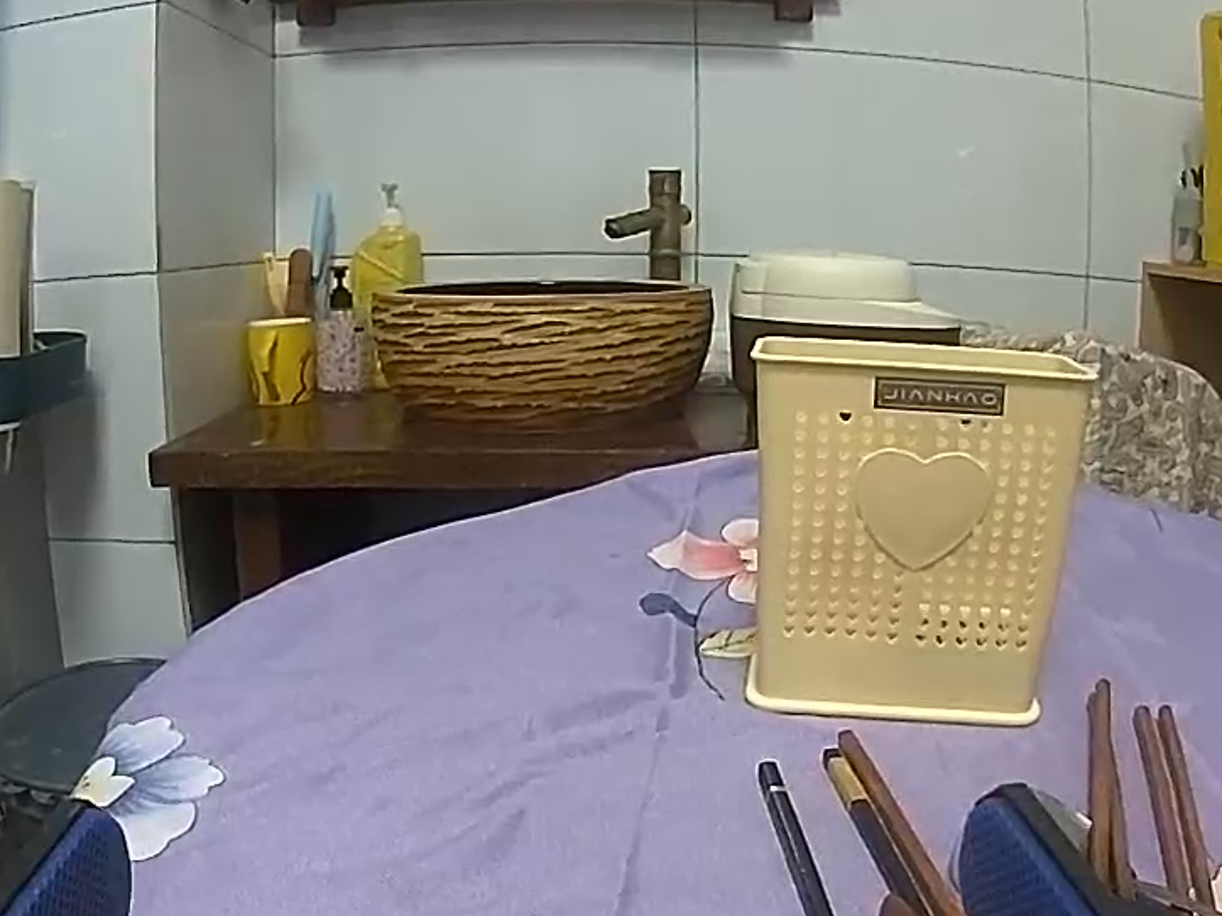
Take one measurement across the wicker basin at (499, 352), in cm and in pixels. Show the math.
Physical size ≈ 13.9 cm
Edges: (541, 283), (541, 423)
Size in the image = 423 - 283 = 140 px
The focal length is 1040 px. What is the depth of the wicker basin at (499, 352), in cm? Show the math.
Distance = focal length × physical size / size in the image = 1040 × 13.9 / 140 = 103.3 cm
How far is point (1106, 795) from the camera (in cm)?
33.6
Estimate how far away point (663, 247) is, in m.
1.308
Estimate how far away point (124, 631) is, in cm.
113.1
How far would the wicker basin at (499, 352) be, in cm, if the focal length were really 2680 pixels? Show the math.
Distance = focal length × physical size / size in the image = 2680 × 13.9 / 140 = 266.1 cm
